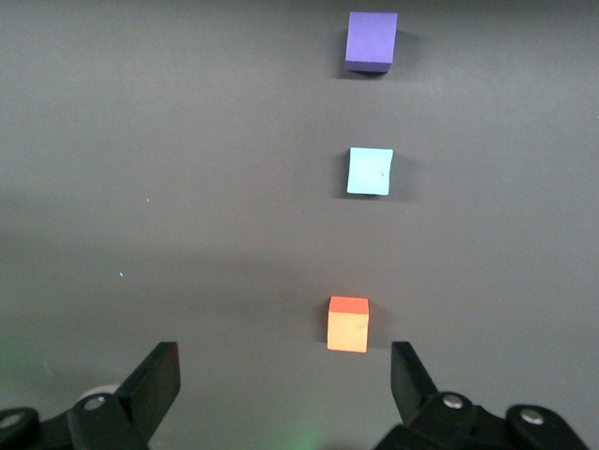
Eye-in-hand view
(1) What's the as-the-crow-flies distance from the point at 464,203 to the point at 374,397?
[A] 0.366 metres
[B] 0.767 metres
Solution: A
(2) From the camera's viewpoint, is the point at 383,403 closer in than the point at 464,203?
[A] No
[B] Yes
Solution: A
(3) How far away does the point at 106,343 sit from the point where this was shot?
[A] 1.438 metres
[B] 0.692 metres
Solution: B
(4) For my depth test, please say which of the point at 245,412 and the point at 211,162 is the farther object.
[A] the point at 245,412
[B] the point at 211,162
Solution: A
(5) The point at 245,412 from the point at 383,403, distance?
[A] 0.380 metres
[B] 0.563 metres
[C] 0.257 metres
Solution: C
